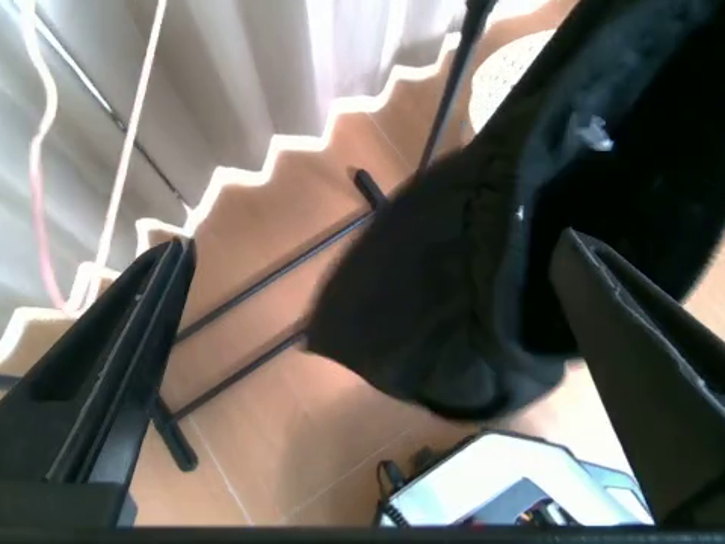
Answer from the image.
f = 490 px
[request] depth from camera for the surface at (262, 219)
Use m.
[reply] 1.35
[request] From where this photo was taken, how far away is the surface at (68, 41), in m?
[reply] 0.71
[request] Let me know the depth of the surface at (41, 325). Use m.
[reply] 1.25
[request] camera to the surface at (52, 251) distance pls
Use m.
[reply] 1.11
